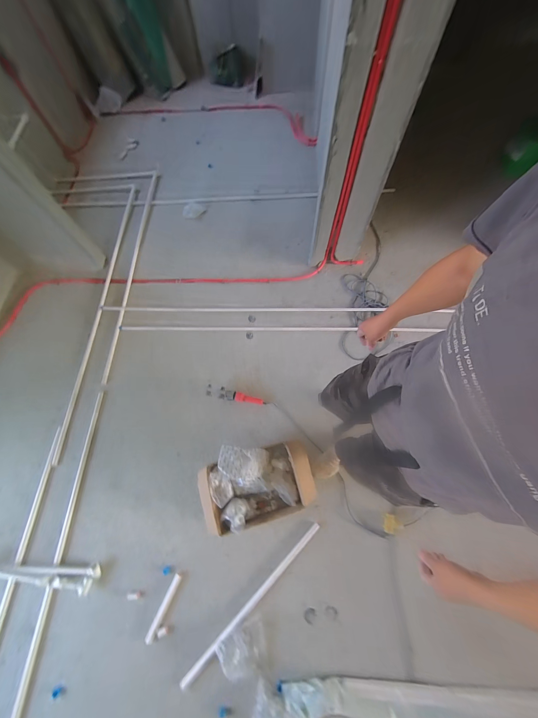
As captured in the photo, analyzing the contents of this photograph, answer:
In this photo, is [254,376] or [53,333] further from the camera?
[53,333]

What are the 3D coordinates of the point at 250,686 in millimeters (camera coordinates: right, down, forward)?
(-80, 1388, 1049)

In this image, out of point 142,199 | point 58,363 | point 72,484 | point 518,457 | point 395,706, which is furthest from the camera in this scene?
point 142,199

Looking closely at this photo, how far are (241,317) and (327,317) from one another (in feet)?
1.890

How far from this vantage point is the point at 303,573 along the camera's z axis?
1.220 metres

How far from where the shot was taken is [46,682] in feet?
3.497

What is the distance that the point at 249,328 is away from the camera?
5.407ft

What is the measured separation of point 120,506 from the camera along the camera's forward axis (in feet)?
4.426

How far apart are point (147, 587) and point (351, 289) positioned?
6.708 ft

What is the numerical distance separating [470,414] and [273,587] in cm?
141.3

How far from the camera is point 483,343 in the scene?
233mm

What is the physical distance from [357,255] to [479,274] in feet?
5.626

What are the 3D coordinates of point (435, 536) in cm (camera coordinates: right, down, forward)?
(80.1, 85.0, 118.5)

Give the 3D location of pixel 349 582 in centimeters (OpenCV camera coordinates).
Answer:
(40.1, 110.7, 122.2)

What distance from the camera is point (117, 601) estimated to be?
1.167m

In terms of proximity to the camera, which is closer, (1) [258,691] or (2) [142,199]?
(1) [258,691]

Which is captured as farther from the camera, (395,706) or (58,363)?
(58,363)

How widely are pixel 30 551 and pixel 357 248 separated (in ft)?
8.316

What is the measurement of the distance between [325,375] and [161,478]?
1119 mm

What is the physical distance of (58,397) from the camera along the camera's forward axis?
167.9 cm

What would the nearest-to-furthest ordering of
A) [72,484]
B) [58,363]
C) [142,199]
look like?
[72,484], [58,363], [142,199]

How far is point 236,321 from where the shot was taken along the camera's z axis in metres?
1.657

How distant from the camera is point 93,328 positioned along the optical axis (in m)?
1.690
